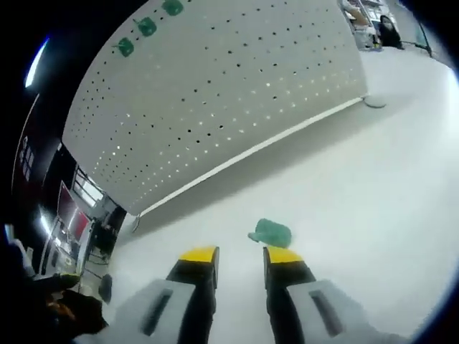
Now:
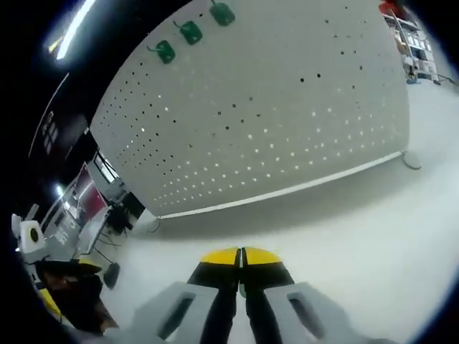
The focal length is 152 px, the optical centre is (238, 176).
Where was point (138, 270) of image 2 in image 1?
[127, 273]
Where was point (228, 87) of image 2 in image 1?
[179, 64]
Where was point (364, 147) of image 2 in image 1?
[319, 95]
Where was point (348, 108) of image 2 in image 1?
[293, 61]
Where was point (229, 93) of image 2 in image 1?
[181, 69]
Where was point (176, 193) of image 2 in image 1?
[148, 182]
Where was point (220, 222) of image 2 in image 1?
[194, 199]
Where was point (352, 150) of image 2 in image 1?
[307, 99]
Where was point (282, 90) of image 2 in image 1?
[227, 57]
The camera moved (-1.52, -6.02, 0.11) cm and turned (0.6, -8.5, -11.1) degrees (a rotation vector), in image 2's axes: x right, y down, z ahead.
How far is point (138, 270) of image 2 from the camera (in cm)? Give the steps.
Same point in image 1: (127, 273)
Lens distortion: too large to triangulate
Depth ≈ 27.3 cm
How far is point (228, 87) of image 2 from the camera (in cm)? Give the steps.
Same point in image 1: (179, 64)
Lens distortion: too large to triangulate
Depth ≈ 18.3 cm
